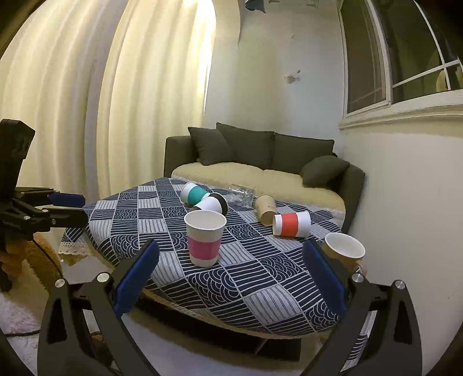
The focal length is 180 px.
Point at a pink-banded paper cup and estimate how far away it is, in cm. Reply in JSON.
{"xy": [203, 248], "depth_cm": 29.4}
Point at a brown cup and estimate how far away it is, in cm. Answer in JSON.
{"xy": [266, 208], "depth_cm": 49.8}
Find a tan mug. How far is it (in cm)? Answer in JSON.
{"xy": [340, 245], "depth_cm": 33.5}
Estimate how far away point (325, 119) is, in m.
1.38
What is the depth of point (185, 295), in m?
0.29
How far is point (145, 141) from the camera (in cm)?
119.4
